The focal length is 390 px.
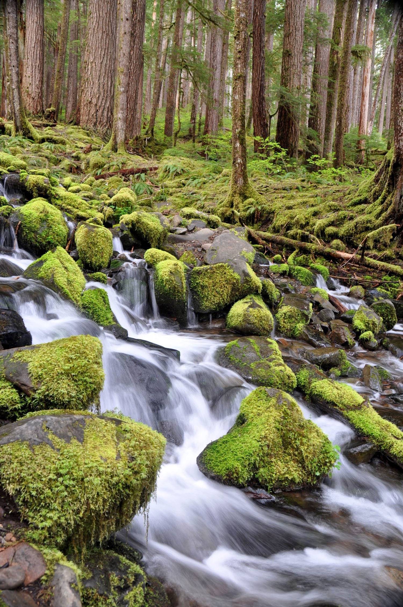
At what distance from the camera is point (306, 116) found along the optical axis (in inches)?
545

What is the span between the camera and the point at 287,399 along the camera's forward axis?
389 centimetres

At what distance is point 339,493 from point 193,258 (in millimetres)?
5234

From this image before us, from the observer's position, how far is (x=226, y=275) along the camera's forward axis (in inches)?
277

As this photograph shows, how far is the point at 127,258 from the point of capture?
762cm

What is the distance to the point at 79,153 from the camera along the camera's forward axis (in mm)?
13203

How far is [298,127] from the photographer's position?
14094 millimetres

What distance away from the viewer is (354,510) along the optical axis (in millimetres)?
3604

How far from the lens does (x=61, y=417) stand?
2.41 metres

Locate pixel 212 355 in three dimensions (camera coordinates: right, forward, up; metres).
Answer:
(0.17, 5.66, -0.75)

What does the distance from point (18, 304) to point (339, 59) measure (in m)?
16.8

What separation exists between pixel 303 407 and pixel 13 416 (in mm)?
3342

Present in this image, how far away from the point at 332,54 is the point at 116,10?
898 centimetres

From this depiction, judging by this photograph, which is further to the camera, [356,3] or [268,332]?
[356,3]

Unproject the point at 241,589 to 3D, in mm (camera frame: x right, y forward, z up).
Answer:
(277, 2678, -1960)

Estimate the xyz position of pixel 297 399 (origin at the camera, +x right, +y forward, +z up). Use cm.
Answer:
(120, 491, -121)

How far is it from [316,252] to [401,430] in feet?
19.8

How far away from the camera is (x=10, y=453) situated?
205cm

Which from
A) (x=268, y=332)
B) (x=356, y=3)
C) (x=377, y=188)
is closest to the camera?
(x=268, y=332)

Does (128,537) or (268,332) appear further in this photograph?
(268,332)

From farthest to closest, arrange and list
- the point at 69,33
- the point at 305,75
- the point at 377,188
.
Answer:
the point at 69,33 > the point at 305,75 > the point at 377,188

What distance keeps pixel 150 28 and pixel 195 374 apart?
28.2 m

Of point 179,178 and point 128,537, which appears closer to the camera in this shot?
point 128,537
